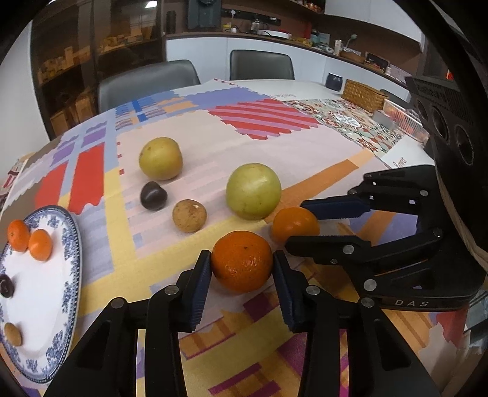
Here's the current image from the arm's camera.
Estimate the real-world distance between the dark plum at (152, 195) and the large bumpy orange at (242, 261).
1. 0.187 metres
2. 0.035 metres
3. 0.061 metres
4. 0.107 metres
4.
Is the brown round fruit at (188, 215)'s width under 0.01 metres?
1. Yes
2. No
2.
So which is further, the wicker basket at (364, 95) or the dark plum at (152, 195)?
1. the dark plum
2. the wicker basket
2.
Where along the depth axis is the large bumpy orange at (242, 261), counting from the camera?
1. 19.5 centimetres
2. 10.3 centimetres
2.
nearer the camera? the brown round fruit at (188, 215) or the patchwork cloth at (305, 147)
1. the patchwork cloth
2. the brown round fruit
2.
